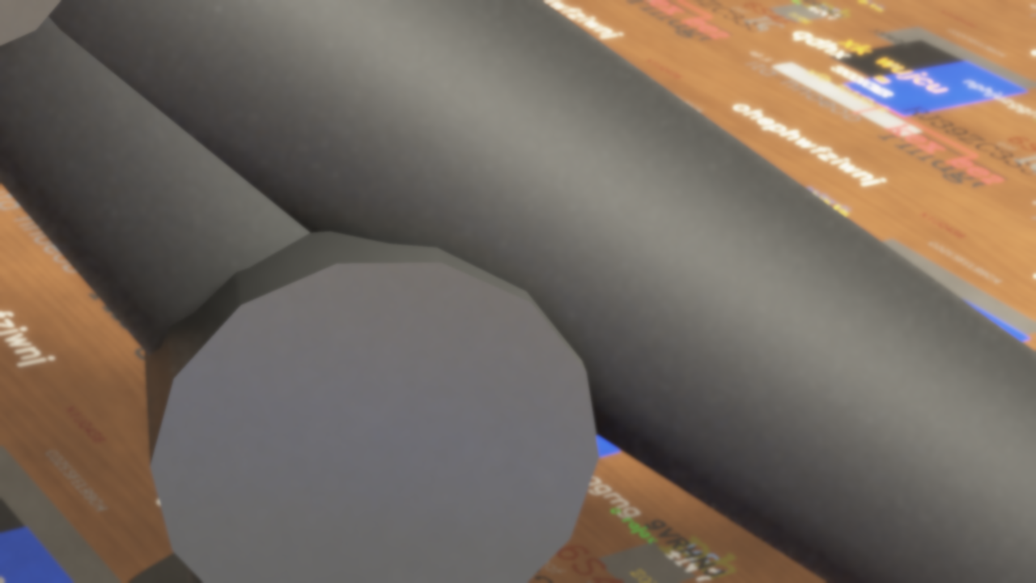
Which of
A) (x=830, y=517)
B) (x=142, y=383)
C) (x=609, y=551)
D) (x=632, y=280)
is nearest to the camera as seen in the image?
(x=632, y=280)

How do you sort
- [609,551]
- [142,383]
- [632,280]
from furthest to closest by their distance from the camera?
[142,383]
[609,551]
[632,280]

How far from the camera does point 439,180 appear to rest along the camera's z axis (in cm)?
54.2

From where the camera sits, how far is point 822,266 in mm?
580

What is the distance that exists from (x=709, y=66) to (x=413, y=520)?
2.197ft

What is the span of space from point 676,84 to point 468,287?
649 millimetres

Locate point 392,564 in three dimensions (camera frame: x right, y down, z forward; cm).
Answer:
(-3.1, 6.8, 58.0)

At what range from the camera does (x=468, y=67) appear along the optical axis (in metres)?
0.541

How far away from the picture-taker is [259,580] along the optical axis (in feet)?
1.888

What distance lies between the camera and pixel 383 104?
1.753ft

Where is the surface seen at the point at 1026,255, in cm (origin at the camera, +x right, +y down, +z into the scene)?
(22.4, -1.6, 102.9)

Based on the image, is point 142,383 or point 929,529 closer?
point 929,529

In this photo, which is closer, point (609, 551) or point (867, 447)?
point (867, 447)

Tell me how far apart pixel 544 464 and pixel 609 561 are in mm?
210

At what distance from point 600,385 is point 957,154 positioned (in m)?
0.594

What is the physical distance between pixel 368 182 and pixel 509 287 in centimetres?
4.2

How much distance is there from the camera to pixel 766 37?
4.126 feet

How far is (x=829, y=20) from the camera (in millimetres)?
1291

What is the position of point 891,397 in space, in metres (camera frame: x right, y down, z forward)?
(0.093, 0.027, 0.584)

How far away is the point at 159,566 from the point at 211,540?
0.419 ft

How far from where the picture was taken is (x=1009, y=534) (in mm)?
600

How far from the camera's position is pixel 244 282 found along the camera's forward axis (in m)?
0.550
